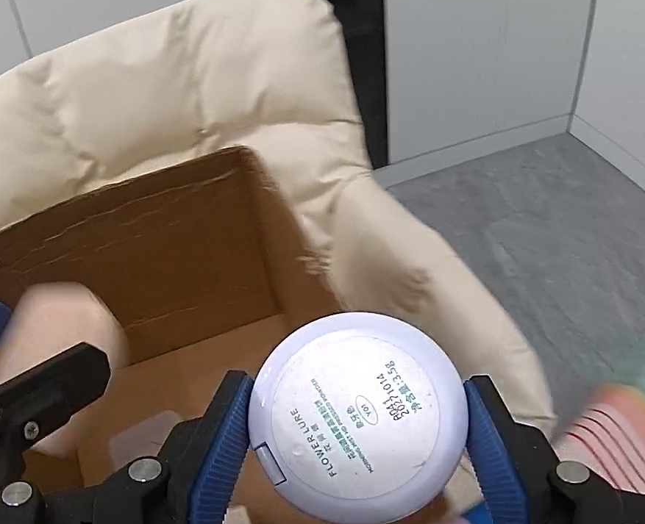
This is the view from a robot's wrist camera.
Prompt: Calculate the distance from point x=612, y=146 to point x=644, y=102. Report lengths in centimeters. No need to be exact. Spell it out.
Response: twenty-two centimetres

Prompt: how much further back is point x=614, y=112 compared to point x=468, y=355
Report lengths in centimeters. No need to be exact. Spell it out.
Response: eighty-four centimetres

Prompt: What is the depth value of point x=532, y=1 (centimeters)? No need to be exact. Spell it out.
Response: one hundred centimetres

Prompt: Tell me which of point x=414, y=141 and point x=143, y=178 is more distant from the lens.
Response: point x=414, y=141

Prompt: Which sits closer to the camera, point x=644, y=102 or point x=612, y=146, in this frame?
Response: point x=644, y=102

